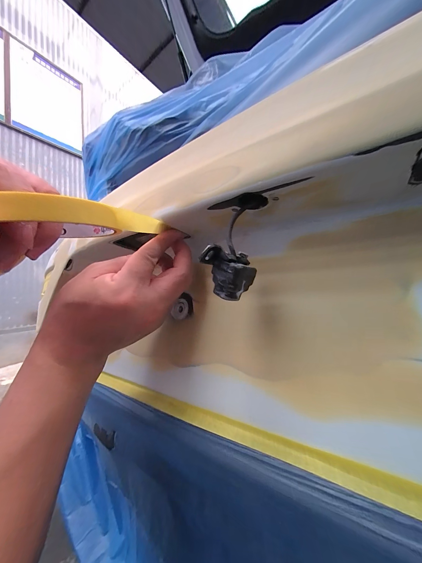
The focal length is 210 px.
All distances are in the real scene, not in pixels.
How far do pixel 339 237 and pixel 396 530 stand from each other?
158 millimetres

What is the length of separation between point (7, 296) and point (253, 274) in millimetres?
2333

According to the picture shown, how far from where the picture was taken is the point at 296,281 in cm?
16.0

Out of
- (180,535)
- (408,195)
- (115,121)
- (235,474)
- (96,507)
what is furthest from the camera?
(115,121)

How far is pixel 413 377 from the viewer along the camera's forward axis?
4.40 inches

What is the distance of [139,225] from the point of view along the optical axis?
167 mm

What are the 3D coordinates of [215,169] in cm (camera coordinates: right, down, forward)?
(0.3, -8.1, 15.5)

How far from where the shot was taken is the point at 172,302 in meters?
0.178

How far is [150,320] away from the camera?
0.168 meters

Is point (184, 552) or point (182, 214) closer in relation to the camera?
point (182, 214)

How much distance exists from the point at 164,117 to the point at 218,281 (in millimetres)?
483

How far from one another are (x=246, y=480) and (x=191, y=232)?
0.643 ft

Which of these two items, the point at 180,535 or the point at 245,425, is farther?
the point at 180,535

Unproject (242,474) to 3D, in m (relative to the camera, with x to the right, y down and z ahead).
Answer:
(0.022, 0.132, 0.146)

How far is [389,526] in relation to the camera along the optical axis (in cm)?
10.3

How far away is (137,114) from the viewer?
475mm

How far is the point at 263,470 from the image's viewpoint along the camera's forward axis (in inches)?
5.45

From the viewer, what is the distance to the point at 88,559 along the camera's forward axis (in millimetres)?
337

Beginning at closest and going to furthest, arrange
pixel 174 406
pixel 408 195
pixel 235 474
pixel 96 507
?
pixel 408 195, pixel 235 474, pixel 174 406, pixel 96 507

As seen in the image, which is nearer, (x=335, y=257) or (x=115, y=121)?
(x=335, y=257)

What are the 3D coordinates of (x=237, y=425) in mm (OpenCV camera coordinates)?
(20, 110, 163)

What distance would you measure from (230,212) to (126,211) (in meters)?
0.076

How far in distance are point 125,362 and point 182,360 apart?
3.83 inches
